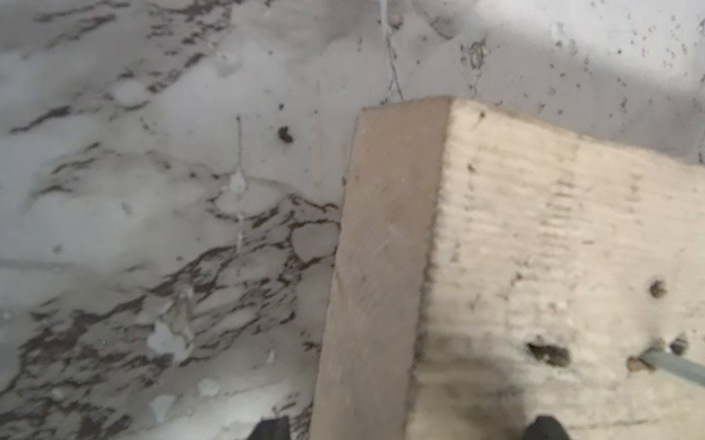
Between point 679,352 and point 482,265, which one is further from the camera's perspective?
point 679,352

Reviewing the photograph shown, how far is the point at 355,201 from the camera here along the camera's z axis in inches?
4.63

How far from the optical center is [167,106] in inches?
4.15

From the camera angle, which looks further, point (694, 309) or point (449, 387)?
point (694, 309)

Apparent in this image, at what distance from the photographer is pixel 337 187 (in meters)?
0.122

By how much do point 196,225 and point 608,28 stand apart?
0.133 m

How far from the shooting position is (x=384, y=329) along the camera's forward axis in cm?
10.0

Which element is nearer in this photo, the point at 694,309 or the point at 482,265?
the point at 482,265

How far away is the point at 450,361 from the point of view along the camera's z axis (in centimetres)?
9.4

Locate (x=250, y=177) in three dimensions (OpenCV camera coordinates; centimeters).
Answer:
(-2.1, -0.9, 11.4)

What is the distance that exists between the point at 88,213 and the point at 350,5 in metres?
0.068

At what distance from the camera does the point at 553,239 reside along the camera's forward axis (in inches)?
3.95

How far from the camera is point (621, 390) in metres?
0.112

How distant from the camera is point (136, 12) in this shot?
10.1 centimetres

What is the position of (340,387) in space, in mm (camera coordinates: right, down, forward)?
(-2, 31, 113)

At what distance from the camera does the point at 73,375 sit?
106 millimetres

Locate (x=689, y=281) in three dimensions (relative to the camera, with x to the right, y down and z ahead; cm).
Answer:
(7.9, 1.3, 11.9)

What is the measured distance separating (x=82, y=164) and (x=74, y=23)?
0.96 inches

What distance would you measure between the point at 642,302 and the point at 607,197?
2.5 centimetres

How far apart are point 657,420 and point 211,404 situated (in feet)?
0.320

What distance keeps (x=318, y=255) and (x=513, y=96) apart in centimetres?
6.9
